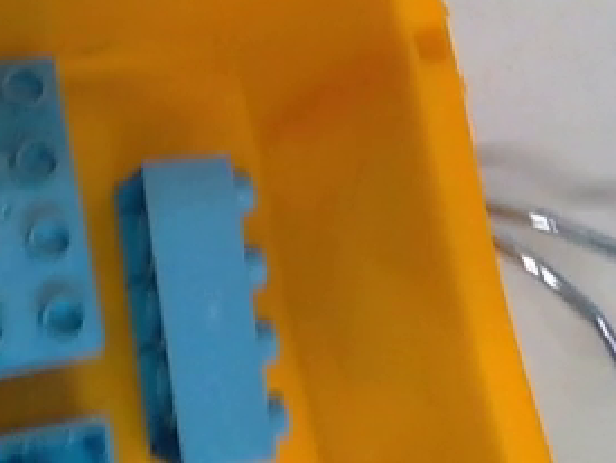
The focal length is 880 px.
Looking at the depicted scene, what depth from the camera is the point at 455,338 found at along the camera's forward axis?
0.506ft

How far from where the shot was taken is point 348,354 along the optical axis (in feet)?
0.629

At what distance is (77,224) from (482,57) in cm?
12.9

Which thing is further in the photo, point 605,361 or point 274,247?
point 605,361

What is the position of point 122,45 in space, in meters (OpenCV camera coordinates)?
(-0.041, -0.041, 0.191)

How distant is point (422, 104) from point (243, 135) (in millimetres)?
74

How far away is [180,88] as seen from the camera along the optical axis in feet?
0.689

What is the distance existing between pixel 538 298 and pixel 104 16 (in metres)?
0.142

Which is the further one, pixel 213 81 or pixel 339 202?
pixel 213 81

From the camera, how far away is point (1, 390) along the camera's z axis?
0.187 metres

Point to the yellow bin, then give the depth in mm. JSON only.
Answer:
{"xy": [473, 240], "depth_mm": 152}

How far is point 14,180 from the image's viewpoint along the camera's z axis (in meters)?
0.175

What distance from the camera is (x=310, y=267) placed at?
20.0 cm

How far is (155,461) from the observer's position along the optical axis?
19.4 cm

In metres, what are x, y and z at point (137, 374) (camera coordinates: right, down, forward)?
(-0.039, 0.032, 0.199)

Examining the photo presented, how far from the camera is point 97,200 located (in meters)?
0.200

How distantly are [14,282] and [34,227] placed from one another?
12mm

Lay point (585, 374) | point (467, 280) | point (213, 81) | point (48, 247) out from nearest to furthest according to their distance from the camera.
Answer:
point (467, 280) → point (48, 247) → point (213, 81) → point (585, 374)
